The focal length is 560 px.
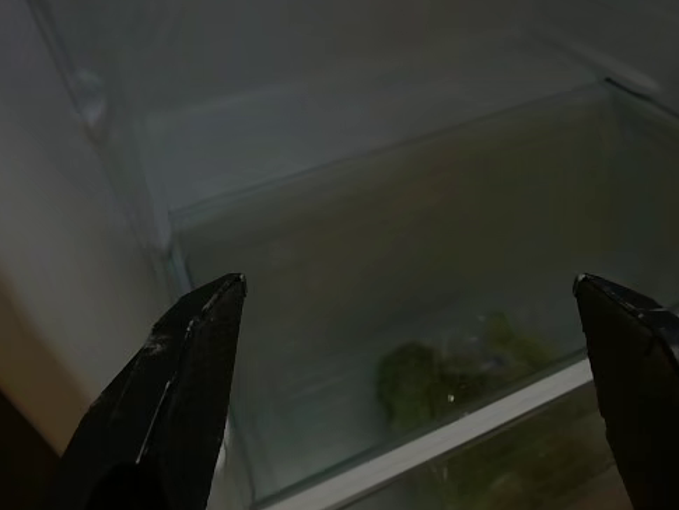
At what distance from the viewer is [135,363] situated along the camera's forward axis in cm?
7.9

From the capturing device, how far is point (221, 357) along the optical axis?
0.093 m

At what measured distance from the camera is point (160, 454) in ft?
0.227

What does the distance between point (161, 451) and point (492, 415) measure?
25.4cm

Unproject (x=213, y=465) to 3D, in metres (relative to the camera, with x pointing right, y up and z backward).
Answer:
(-0.019, -0.031, -0.086)

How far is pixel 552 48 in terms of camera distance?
0.585 meters

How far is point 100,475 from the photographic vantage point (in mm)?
65

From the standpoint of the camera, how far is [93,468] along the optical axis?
0.066 metres

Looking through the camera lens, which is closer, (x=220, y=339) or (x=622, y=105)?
(x=220, y=339)

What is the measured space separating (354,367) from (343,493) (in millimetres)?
272

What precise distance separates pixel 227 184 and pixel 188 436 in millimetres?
424

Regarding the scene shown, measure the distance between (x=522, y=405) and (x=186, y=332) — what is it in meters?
0.256

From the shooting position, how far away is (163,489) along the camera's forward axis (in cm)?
6.9

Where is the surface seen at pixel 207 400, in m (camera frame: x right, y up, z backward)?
(-0.019, -0.021, -0.086)

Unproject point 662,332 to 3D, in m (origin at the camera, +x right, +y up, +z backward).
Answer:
(0.046, -0.011, -0.078)

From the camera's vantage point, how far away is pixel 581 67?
554 millimetres

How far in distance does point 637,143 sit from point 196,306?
55.6cm

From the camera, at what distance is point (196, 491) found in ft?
0.258

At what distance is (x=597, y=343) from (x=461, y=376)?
0.413 metres
